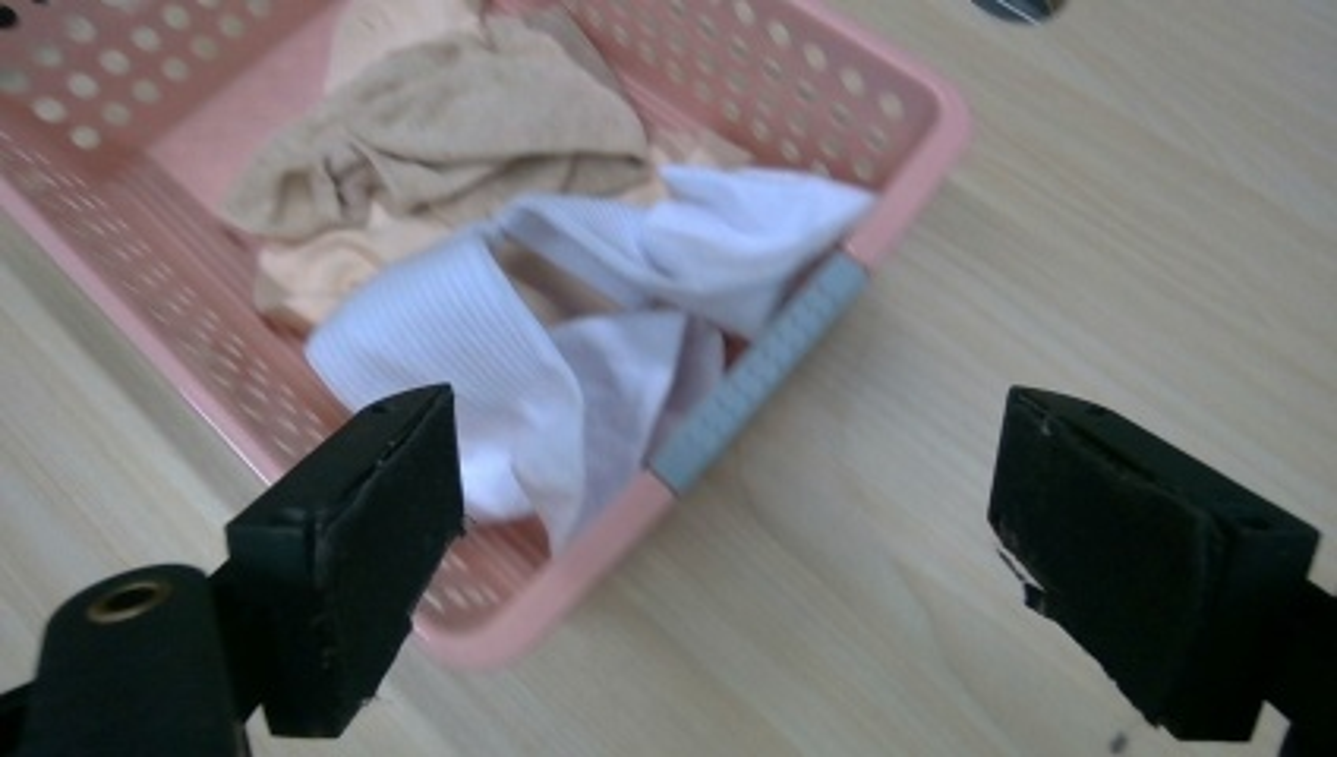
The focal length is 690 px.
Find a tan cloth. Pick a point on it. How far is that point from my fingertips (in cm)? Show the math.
Where the fingertips would meet: pixel (721, 418), depth ≈ 11.2 cm
Tan cloth: pixel (474, 118), depth ≈ 26.8 cm
Forward = object depth − fingertip depth = 26.8 − 11.2 = 15.6 cm
Right of the fingertips ≈ -8.4 cm
Down from the fingertips ≈ -10.8 cm
Distance = √(forward² + right² + down²) = √(15.6² + (-8.4)² + (-10.8)²) = 20.7 cm
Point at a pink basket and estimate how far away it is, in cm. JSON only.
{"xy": [149, 86], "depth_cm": 28.4}
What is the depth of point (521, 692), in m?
0.229
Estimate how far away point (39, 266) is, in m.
0.286
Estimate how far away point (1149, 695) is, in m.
0.067
